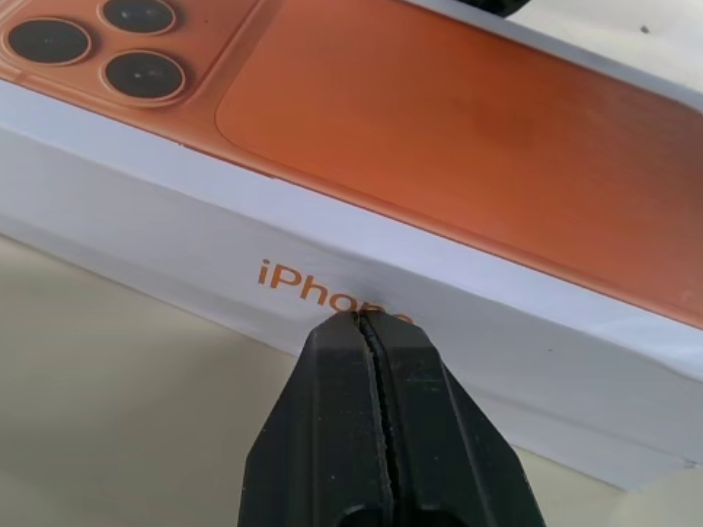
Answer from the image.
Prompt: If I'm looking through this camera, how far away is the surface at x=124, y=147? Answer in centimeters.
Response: 9.4 centimeters.

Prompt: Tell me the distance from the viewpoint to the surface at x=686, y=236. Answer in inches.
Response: 4.5 inches.

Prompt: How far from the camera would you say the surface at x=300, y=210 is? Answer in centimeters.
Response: 9.3 centimeters.

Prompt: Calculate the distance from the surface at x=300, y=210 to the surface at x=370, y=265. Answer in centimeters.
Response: 1.4 centimeters.

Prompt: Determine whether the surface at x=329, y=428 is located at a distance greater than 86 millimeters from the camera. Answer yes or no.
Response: No.

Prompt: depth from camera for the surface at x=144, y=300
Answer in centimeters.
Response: 13.1 centimeters.

